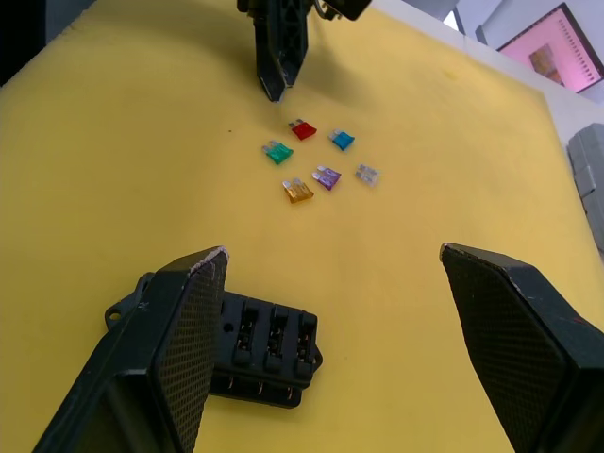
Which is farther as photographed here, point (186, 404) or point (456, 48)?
point (456, 48)

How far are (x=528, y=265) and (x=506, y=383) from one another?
0.081ft

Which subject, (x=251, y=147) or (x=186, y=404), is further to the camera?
(x=251, y=147)

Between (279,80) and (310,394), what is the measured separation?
0.757 feet

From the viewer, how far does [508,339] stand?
0.072m

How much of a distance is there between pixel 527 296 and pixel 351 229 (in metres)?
0.196

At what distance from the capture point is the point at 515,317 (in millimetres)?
69

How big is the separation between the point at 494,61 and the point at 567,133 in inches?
6.32

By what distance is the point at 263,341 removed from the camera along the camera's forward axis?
17.6cm

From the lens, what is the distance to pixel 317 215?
0.259 m

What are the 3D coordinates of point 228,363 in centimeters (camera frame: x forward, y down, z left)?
(16.4, 6.3, 3.3)

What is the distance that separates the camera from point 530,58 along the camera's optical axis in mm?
1013

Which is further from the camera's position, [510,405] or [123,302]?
[123,302]

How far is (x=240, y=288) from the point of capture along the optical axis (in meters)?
0.209

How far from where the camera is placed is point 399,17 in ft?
1.663

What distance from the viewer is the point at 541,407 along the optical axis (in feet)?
0.208

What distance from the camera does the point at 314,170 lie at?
280 mm

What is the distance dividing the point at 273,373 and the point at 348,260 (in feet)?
0.335

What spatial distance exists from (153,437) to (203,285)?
3.1 centimetres

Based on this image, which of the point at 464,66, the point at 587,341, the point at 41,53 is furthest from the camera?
the point at 464,66

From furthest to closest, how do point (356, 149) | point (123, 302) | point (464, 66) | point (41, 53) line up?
point (464, 66) → point (356, 149) → point (41, 53) → point (123, 302)

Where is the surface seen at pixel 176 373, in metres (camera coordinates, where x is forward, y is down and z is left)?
(0.065, 0.027, 0.022)

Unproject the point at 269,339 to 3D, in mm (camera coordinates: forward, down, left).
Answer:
(179, 56, 16)
